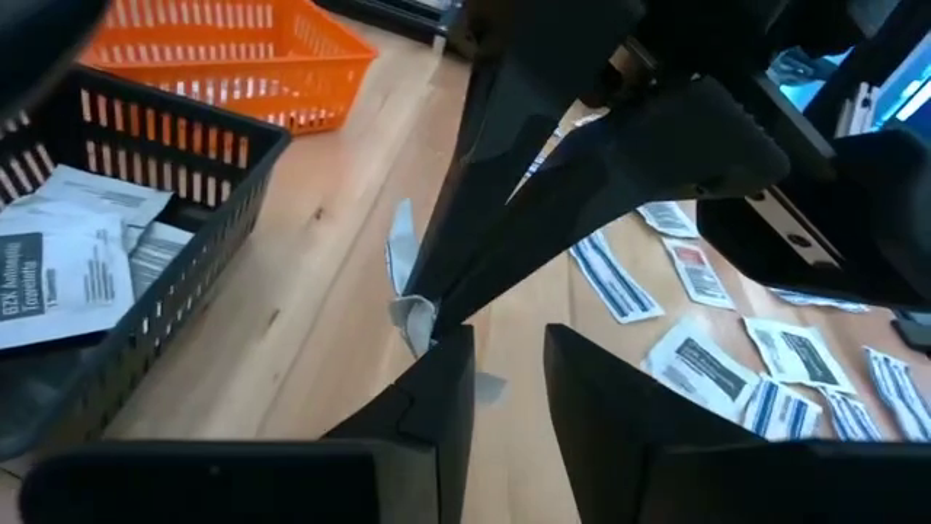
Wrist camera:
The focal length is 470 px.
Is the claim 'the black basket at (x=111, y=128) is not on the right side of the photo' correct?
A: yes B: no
A: yes
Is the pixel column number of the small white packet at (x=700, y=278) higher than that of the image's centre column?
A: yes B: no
A: yes
